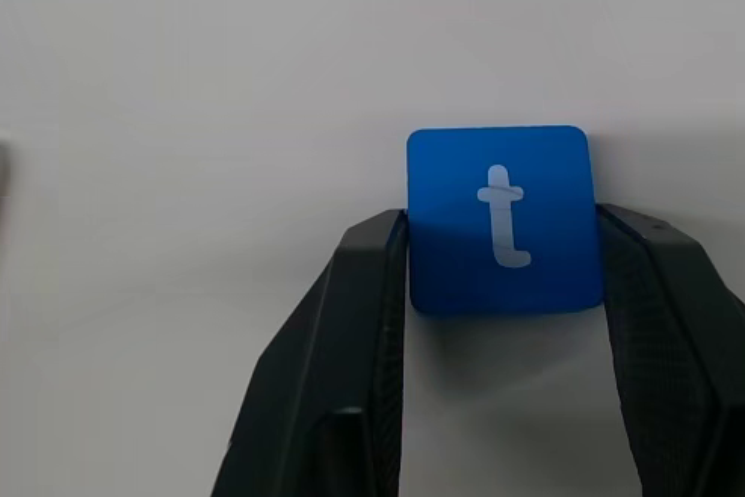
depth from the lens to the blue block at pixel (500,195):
9.8 cm.
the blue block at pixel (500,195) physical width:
3.0 cm.
